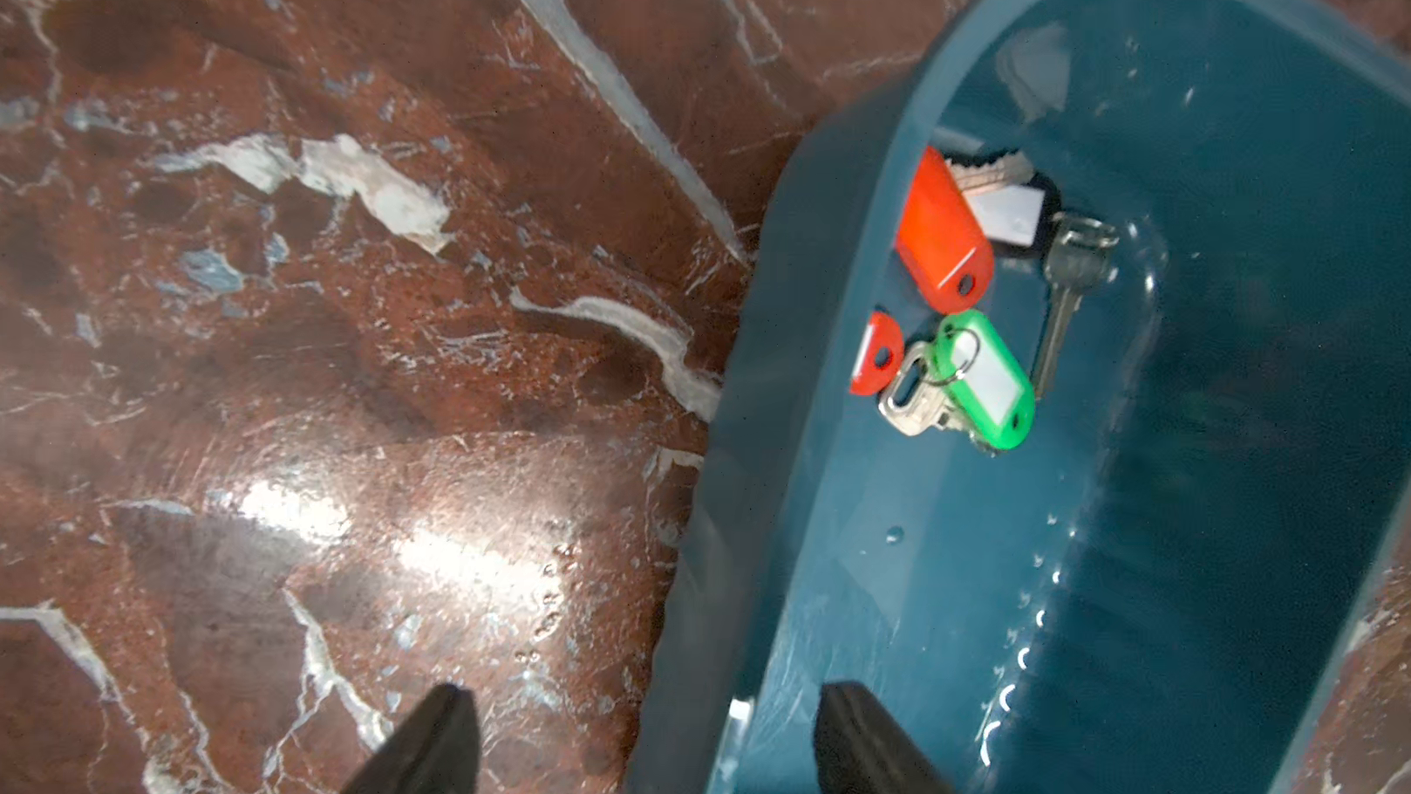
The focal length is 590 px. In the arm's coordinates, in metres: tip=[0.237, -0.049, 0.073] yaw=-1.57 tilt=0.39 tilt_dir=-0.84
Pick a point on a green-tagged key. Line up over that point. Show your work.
Green-tagged key: pixel (989, 386)
Where the gripper would land: (575, 533)
Error right in the image: about 0.123 m
Error up in the image: about 0.030 m
Image right, in the arm's axes = (cos(yaw), sin(yaw)) = (cos(-1.57), sin(-1.57)) = (0.001, -1.000)
Image up, in the arm's axes = (-sin(yaw), cos(yaw)) = (1.000, 0.001)
Move = error right * image right + error up * image up = 0.123 * (0.001, -1.000) + 0.030 * (1.000, 0.001) = (0.030, -0.123) m
Target = tip + move = (0.237, -0.049) + (0.030, -0.123) = (0.267, -0.172) m
Distance to move = sqrt(0.030^2 + (-0.123)^2) = 0.127 m
Lined up to begin with (within 0.02 m)? 0.127 >= 0.02, so no
